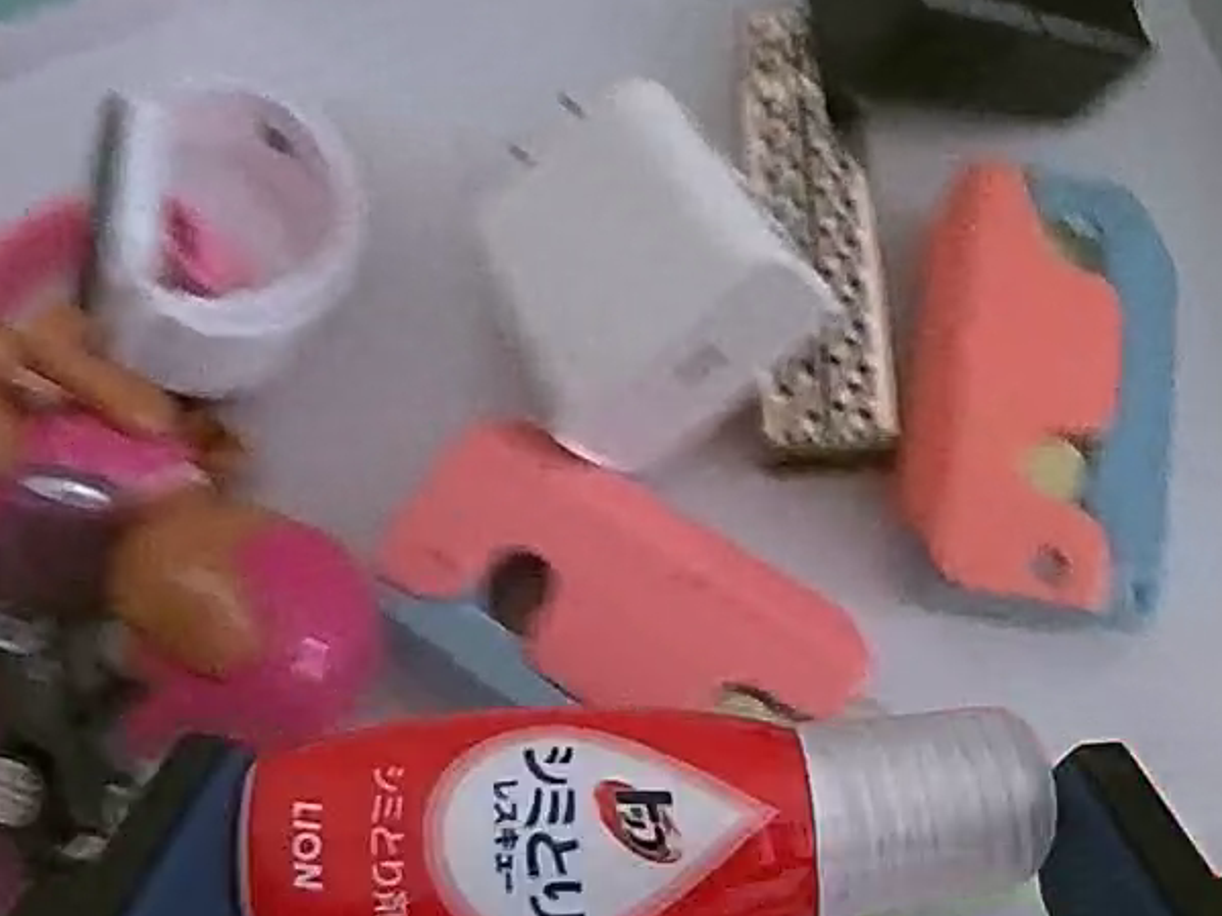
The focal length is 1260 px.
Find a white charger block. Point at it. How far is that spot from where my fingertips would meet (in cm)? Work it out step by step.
Where the fingertips would meet: at (650, 761), depth ≈ 12.9 cm
White charger block: at (655, 296), depth ≈ 17.3 cm
Forward = object depth − fingertip depth = 17.3 − 12.9 = 4.4 cm
Right of the fingertips ≈ 0.1 cm
Down from the fingertips ≈ -5.3 cm
Distance = √(forward² + right² + down²) = √(4.4² + 0.1² + (-5.3)²) = 6.9 cm
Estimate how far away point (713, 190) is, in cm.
17.6
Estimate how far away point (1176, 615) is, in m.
0.186
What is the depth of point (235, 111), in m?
0.218
